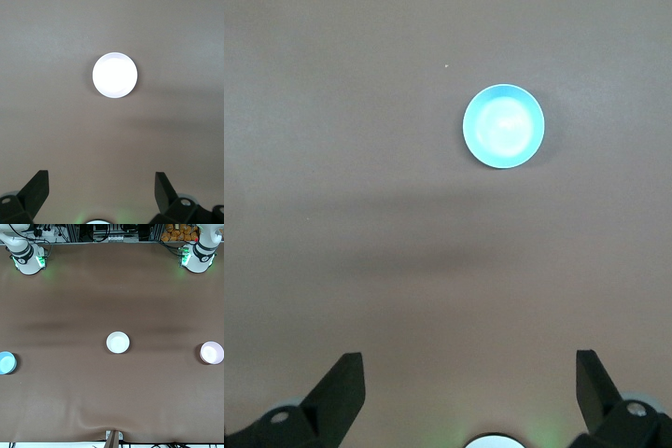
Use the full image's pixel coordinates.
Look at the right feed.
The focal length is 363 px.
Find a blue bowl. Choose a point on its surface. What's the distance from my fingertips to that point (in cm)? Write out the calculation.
Where the fingertips would meet: at (470, 356), depth ≈ 16.4 cm
Blue bowl: at (503, 126), depth ≈ 56.2 cm
Forward = object depth - fingertip depth = 56.2 - 16.4 = 39.8 cm
Right of the fingertips ≈ 2.5 cm
Down from the fingertips ≈ -21.4 cm
Straight-line distance = √(forward² + right² + down²) = √(39.8² + 2.5² + (-21.4)²) = 45.3 cm
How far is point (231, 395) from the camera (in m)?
0.694
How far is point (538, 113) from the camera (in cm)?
52.8
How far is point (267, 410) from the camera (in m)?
0.700
